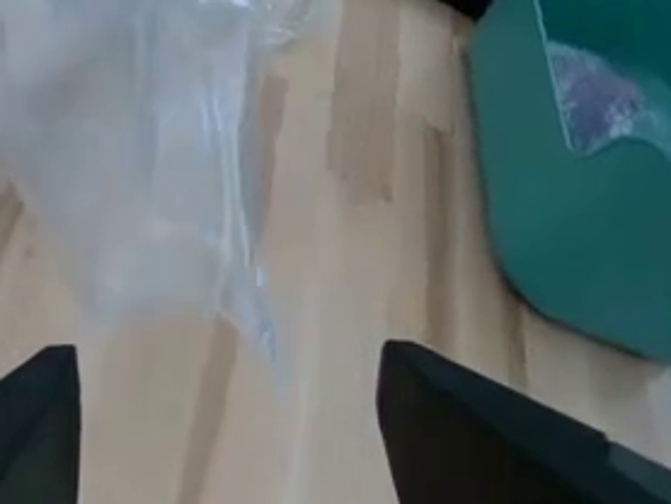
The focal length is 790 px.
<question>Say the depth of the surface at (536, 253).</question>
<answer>Maybe 17.7 in.</answer>
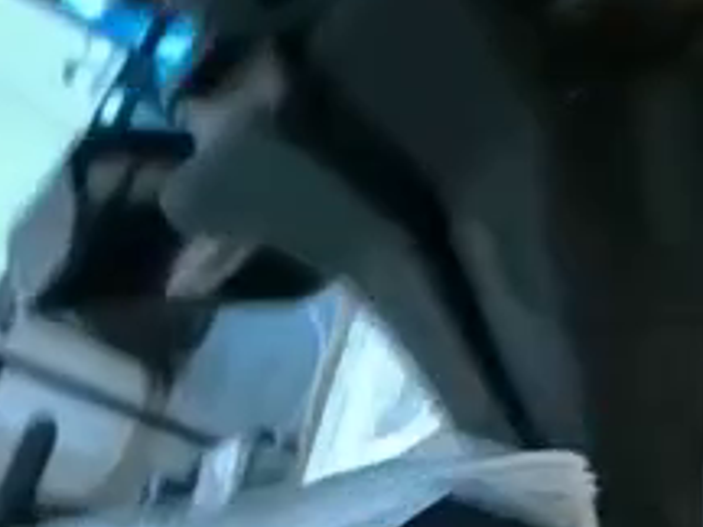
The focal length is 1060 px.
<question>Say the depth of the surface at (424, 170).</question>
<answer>Maybe 5.3 in.</answer>
